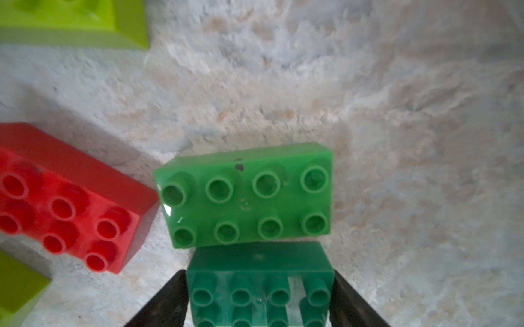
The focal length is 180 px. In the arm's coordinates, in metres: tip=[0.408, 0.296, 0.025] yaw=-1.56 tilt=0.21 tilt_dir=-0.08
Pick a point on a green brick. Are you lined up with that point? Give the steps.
Green brick: at (255, 194)
Spot straight below the gripper: (256, 276)
Gap right in the picture ≈ 0.000 m
Gap up in the picture ≈ 0.048 m
Picture right, in the arm's axes = (cos(yaw), sin(yaw)) = (cos(-1.56), sin(-1.56)) = (0.011, -1.000)
Picture up, in the arm's axes = (-sin(yaw), cos(yaw)) = (1.000, 0.011)
Move = gap right × picture right + gap up × picture up = 0.000 × (0.011, -1.000) + 0.048 × (1.000, 0.011) = (0.048, 0.001) m
Goal = tip + move = (0.408, 0.296) + (0.048, 0.001) = (0.456, 0.297) m
Distance to move = √(0.048² + 0.001²) = 0.048 m
Lined up (within 0.02 m)? 0.048 ≥ 0.02, so no
